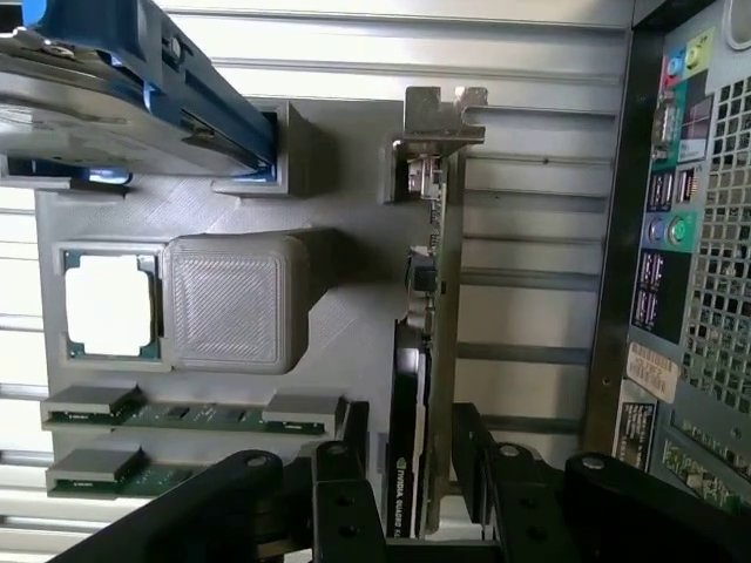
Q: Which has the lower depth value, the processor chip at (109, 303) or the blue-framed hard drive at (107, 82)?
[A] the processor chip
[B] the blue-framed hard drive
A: [B]
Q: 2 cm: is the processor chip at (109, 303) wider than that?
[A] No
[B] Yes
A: [B]
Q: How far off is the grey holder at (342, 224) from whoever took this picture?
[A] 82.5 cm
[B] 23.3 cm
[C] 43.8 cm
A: [B]
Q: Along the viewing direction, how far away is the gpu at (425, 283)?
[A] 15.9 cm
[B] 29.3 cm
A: [A]
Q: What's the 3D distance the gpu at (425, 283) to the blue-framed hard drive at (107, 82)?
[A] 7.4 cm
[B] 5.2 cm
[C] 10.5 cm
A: [C]
